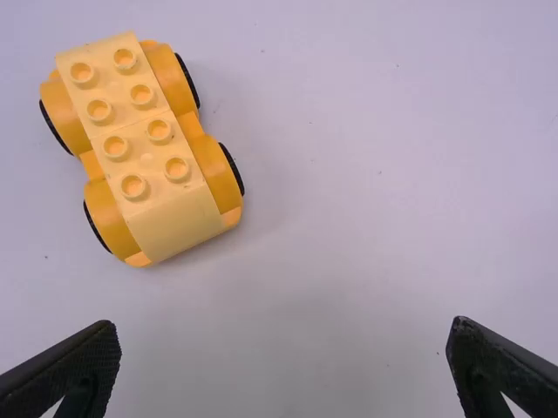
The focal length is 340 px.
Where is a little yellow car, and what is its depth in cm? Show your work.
Position in the image: (144, 152)
Opposite edges: (94, 42), (187, 249)
Apparent size = √((187 - 94)² + (249 - 42)²) = 227 px
Actual size ≈ 8.8 cm
Depth = focal length · actual size / apparent size = 340 · 8.8 / 227 = 13.2 cm
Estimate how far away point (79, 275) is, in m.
0.150
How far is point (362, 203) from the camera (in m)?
0.174
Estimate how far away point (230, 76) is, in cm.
17.9
